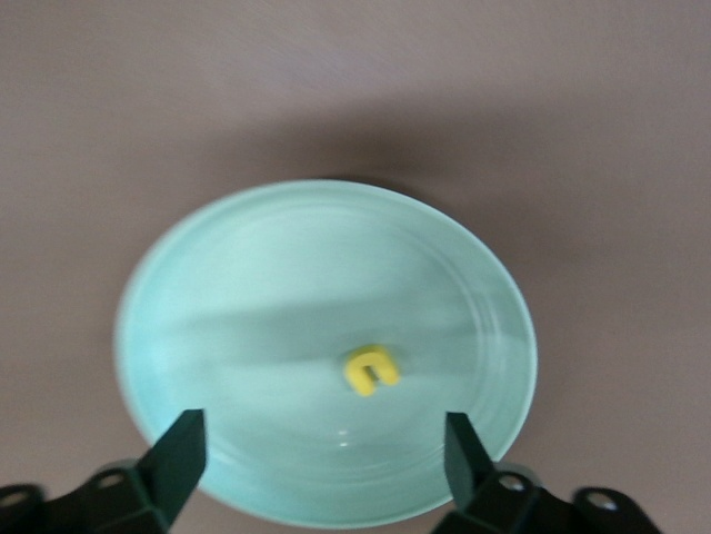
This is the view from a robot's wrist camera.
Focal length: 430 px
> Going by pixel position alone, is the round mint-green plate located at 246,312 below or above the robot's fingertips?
above
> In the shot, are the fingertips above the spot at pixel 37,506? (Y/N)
Y
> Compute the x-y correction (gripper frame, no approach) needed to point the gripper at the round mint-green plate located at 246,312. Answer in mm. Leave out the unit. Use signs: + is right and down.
-45, -32
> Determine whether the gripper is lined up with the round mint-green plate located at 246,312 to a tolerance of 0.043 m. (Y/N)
N
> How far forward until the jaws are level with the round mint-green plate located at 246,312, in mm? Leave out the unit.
57
